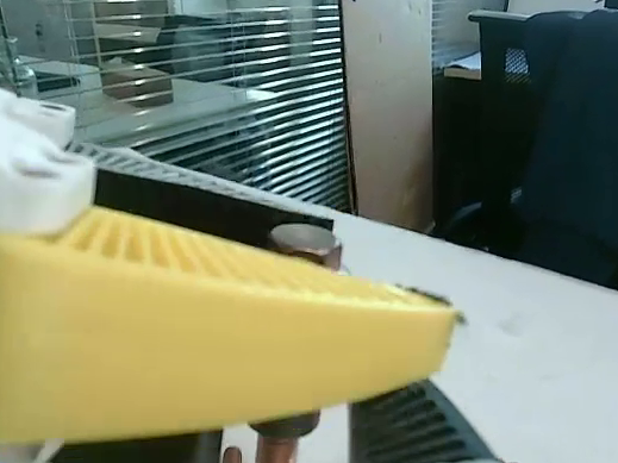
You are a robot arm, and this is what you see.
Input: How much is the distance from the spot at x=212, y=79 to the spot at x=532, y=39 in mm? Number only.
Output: 834
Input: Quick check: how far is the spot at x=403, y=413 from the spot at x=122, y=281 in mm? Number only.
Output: 56
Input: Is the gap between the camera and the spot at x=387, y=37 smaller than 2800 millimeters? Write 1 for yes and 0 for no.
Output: 1
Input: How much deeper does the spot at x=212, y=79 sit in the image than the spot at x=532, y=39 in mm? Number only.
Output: 687
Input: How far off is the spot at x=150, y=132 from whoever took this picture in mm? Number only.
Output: 1099
